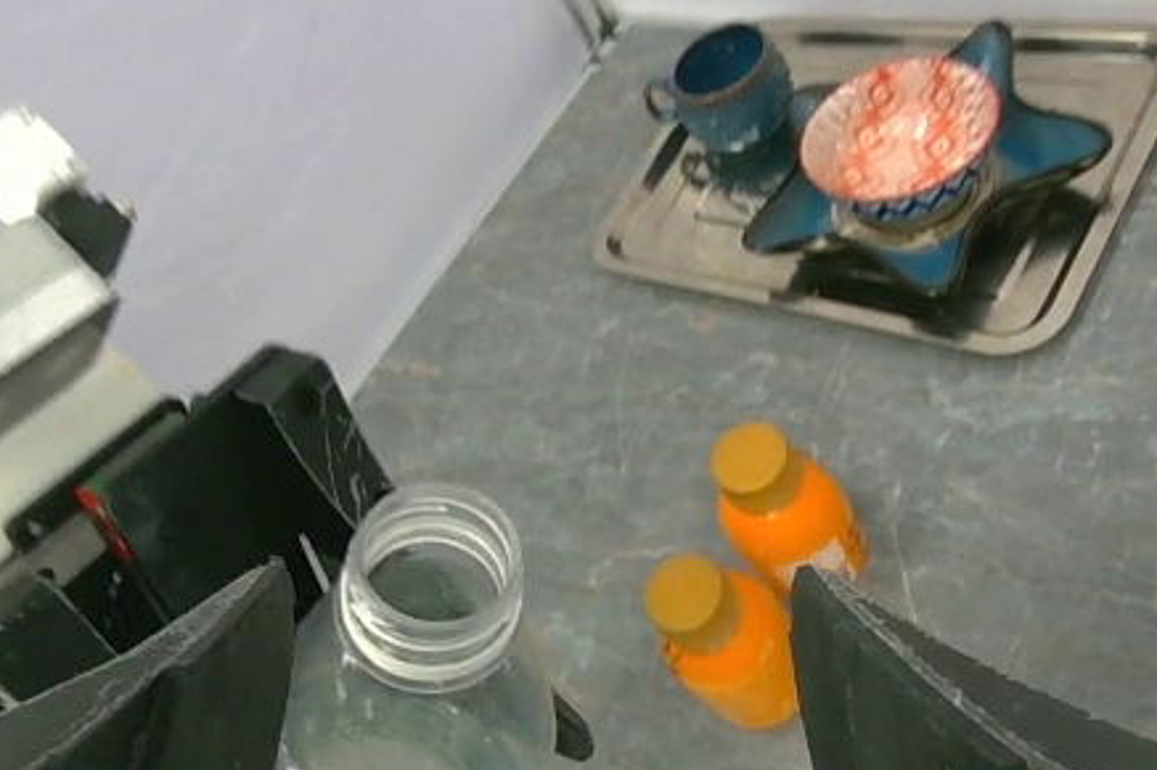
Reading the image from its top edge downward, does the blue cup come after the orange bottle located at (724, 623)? no
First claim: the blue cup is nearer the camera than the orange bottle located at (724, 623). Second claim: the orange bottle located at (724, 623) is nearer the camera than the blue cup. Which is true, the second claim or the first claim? the second claim
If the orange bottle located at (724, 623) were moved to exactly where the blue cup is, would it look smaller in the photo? yes
